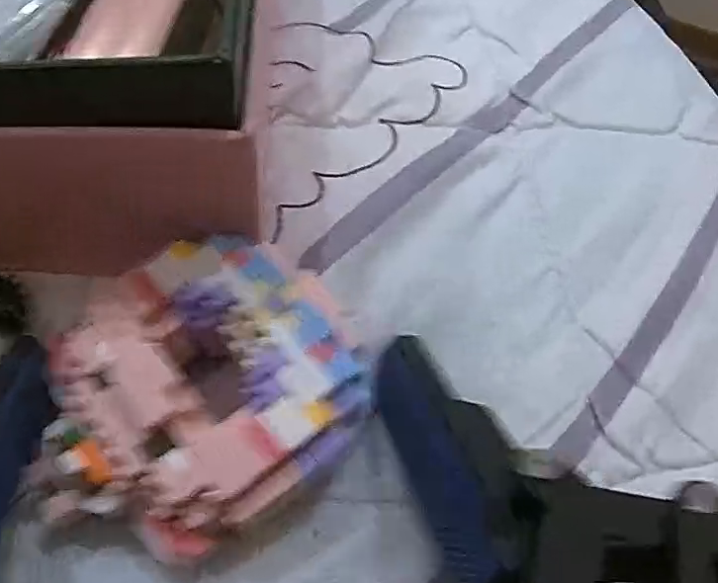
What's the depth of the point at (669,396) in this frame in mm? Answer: 125 mm
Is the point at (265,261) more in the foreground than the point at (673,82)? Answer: yep
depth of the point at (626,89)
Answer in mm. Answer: 175 mm
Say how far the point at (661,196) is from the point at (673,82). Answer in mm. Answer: 59 mm
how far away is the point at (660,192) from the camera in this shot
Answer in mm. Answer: 155 mm
